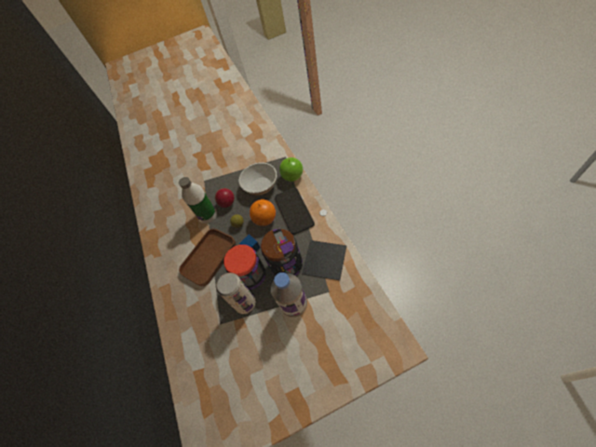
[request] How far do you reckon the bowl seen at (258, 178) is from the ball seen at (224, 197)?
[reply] 13.6cm.
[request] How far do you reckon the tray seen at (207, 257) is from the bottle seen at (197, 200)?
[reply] 15.6cm.
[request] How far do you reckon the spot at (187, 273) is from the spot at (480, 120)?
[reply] 203.2cm.
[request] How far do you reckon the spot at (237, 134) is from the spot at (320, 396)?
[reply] 85.7cm.
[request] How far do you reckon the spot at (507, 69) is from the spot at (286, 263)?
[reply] 243.3cm.
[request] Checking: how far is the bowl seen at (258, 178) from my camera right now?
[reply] 99.7cm.
